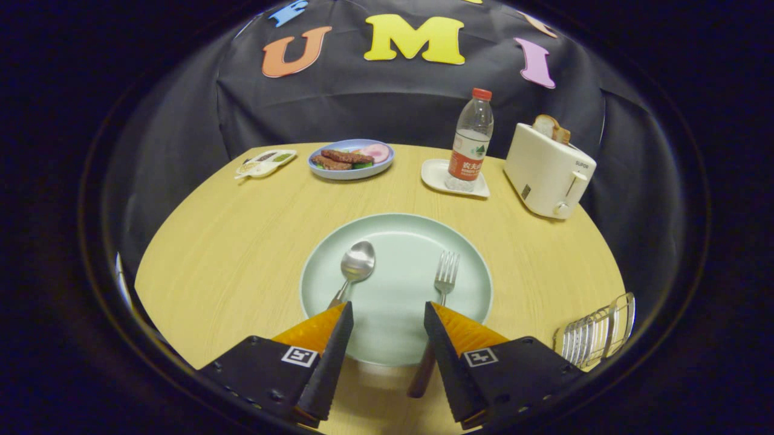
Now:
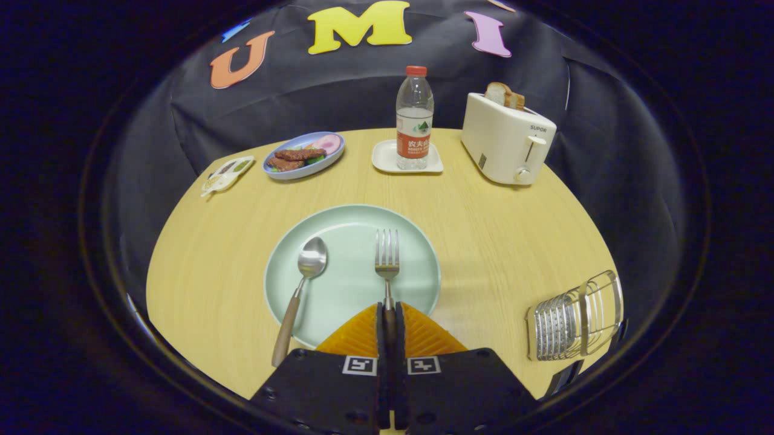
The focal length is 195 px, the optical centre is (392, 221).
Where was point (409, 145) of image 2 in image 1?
[464, 166]
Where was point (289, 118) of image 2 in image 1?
[337, 121]
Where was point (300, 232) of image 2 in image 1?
[346, 233]
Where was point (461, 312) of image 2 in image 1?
[501, 330]
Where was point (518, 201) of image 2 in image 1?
[554, 233]
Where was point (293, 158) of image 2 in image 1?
[342, 159]
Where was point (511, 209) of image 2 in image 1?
[547, 238]
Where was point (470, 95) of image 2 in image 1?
[519, 125]
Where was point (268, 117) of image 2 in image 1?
[315, 116]
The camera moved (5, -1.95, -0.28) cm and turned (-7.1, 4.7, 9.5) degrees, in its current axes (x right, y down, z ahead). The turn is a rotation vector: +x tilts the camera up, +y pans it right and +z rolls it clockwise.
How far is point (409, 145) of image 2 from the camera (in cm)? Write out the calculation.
In image 1: (464, 166)
Lens distortion: too large to triangulate
Estimated depth ≈ 31.6 cm
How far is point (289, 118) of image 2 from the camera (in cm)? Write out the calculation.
In image 1: (337, 121)
Lens distortion: too large to triangulate
Estimated depth ≈ 53.9 cm
